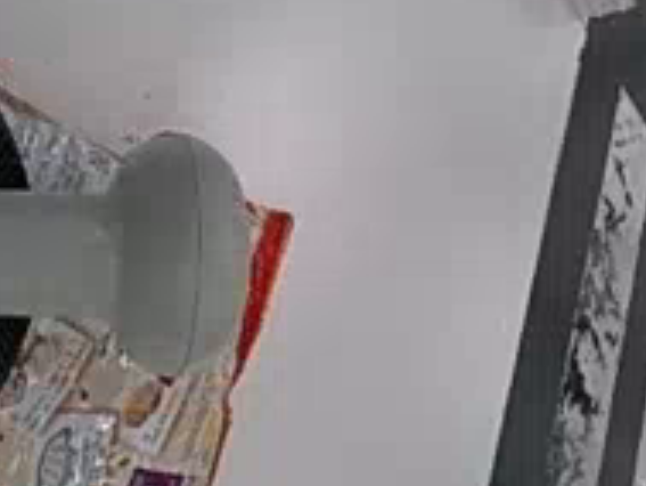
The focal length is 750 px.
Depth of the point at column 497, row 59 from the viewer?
58.6 cm from the camera.
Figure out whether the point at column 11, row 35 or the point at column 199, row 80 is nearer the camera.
The point at column 11, row 35 is closer to the camera.
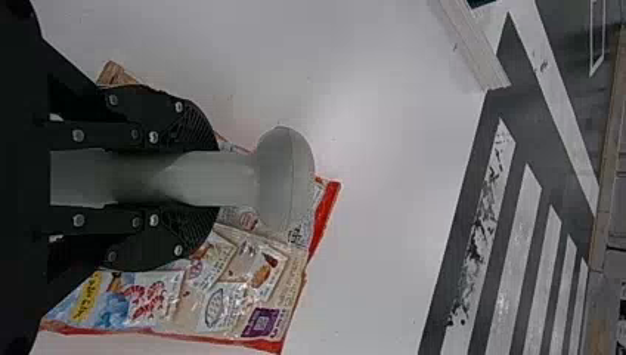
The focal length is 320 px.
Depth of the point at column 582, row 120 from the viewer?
441.2 cm from the camera.
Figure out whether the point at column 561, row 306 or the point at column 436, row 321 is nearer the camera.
The point at column 436, row 321 is closer to the camera.
